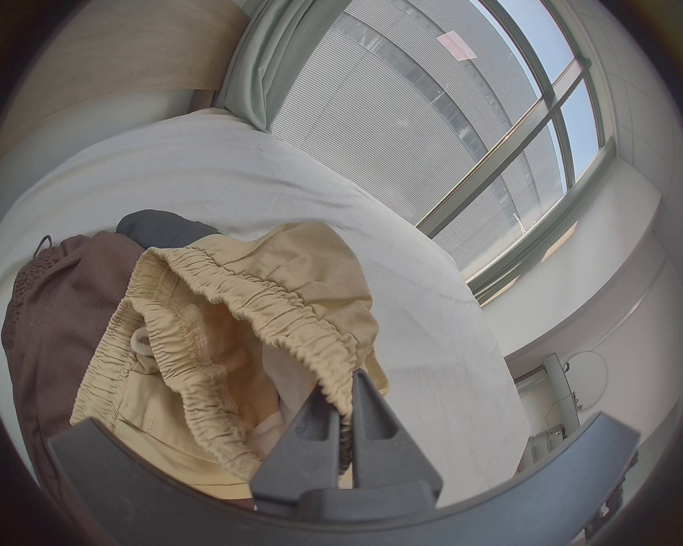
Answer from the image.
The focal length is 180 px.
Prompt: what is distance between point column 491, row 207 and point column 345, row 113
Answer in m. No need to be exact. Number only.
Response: 1.32

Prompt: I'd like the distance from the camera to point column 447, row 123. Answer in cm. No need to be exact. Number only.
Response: 86

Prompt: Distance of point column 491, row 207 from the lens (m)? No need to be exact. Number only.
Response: 1.21

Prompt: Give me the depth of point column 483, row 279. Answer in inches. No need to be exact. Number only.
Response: 65

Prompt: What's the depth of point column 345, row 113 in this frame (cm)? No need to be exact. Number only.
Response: 82

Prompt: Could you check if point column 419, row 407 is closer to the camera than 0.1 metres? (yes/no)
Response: no

